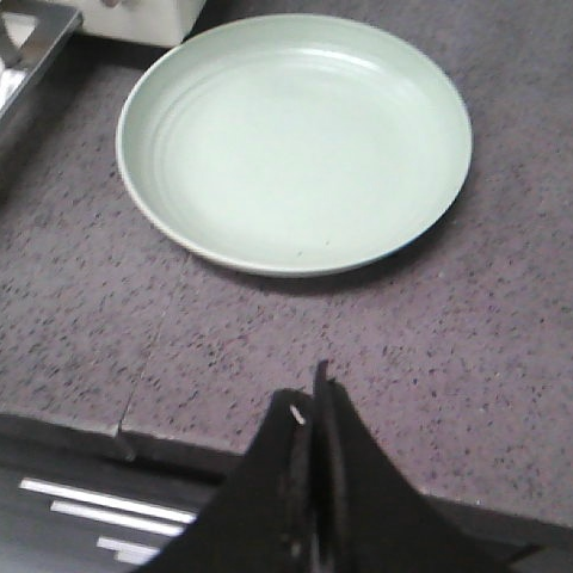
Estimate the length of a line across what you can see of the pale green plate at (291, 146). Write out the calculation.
Physical size ≈ 19.6 cm
Edges: (117, 145), (470, 145)
Size in pixels = 470 - 117 = 353 px
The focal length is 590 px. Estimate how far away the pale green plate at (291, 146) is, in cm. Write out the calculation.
Depth = focal length · physical size / size in pixels = 590 · 19.6 / 353 = 32.8 cm
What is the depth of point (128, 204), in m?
0.338
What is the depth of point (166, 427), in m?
0.265
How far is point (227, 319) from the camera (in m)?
0.297
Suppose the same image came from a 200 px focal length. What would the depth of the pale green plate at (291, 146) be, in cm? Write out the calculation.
Depth = focal length · physical size / size in pixels = 200 · 19.6 / 353 = 11.1 cm
